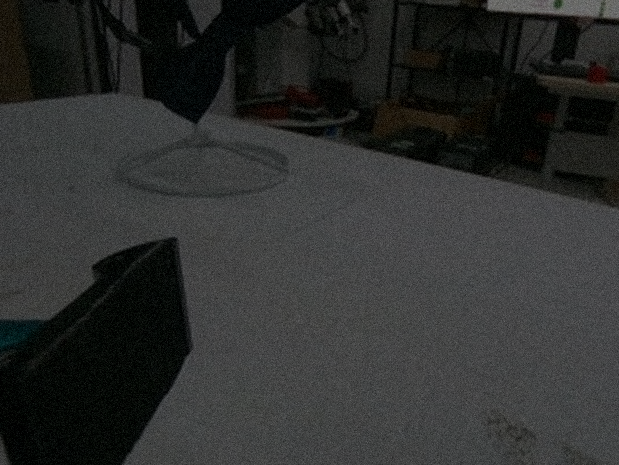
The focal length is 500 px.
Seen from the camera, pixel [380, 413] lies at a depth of 0.2 meters.
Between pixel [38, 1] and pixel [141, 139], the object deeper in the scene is pixel [38, 1].
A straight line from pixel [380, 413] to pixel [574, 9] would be 1.7 meters long.
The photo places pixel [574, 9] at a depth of 1.5 meters.
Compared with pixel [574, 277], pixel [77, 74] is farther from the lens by 2.0 meters.
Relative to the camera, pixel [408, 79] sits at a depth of 3.2 meters.
